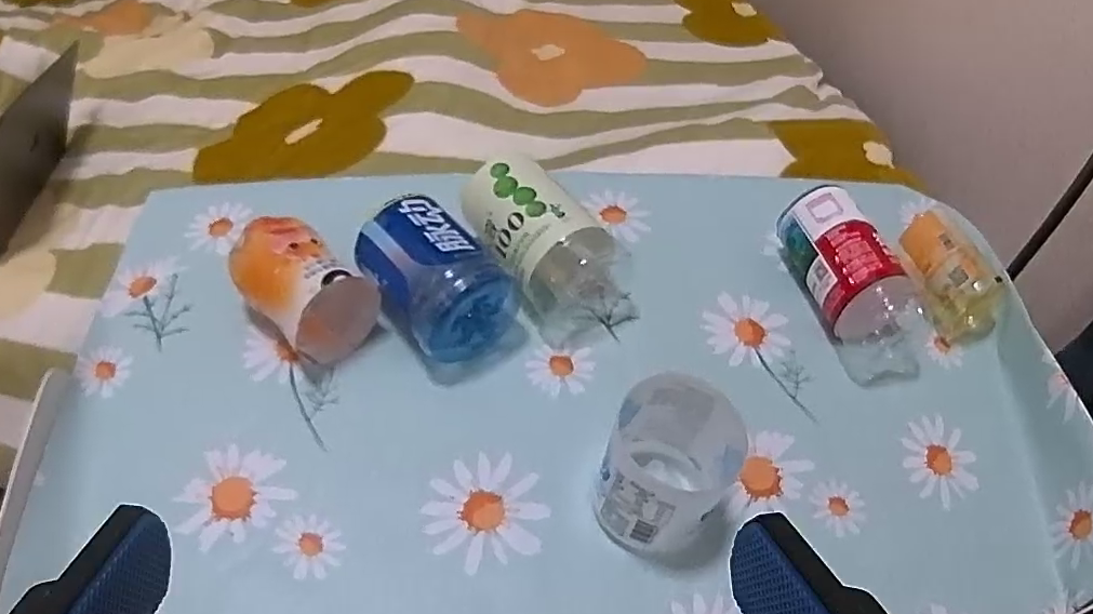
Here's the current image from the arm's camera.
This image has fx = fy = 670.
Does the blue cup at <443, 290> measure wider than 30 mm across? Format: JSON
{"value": true}

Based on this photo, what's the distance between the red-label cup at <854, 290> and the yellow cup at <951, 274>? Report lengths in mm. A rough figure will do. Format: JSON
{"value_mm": 102}

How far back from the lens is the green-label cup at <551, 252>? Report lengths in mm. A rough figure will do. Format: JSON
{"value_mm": 373}

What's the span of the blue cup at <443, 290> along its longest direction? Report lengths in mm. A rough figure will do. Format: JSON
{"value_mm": 112}

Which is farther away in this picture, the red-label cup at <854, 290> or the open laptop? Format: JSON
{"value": "open laptop"}

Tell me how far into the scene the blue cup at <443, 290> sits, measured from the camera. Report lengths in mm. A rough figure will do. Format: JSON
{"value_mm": 352}

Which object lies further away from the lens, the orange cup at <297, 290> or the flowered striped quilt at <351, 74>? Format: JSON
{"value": "flowered striped quilt"}

